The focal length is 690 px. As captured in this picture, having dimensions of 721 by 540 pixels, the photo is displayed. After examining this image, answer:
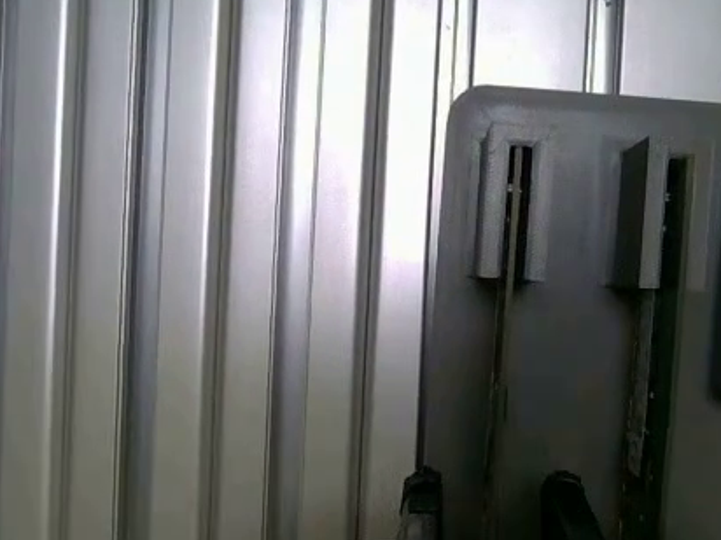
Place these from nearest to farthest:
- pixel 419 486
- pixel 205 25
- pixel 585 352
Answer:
pixel 419 486 < pixel 585 352 < pixel 205 25

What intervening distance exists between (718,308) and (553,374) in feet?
0.149

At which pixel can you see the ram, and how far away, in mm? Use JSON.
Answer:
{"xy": [501, 359], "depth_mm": 170}

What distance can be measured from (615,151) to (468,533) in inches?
4.16

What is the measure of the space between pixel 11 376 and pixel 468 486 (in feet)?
0.416

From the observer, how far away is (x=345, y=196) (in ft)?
0.620

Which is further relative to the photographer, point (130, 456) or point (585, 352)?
point (130, 456)

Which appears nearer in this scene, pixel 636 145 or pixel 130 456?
pixel 636 145

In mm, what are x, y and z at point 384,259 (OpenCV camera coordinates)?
(7, -3, 188)

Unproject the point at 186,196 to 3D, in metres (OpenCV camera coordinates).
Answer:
(-0.046, -0.020, 0.193)

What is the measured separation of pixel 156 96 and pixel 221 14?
1.12 inches

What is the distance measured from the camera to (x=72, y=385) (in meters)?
0.195

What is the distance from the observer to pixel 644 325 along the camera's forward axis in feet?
0.538

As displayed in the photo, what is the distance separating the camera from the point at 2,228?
19.8cm

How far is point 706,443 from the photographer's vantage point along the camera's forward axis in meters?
0.167

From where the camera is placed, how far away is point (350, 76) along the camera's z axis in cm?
18.9

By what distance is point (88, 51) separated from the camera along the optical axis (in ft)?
0.643

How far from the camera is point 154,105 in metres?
0.196
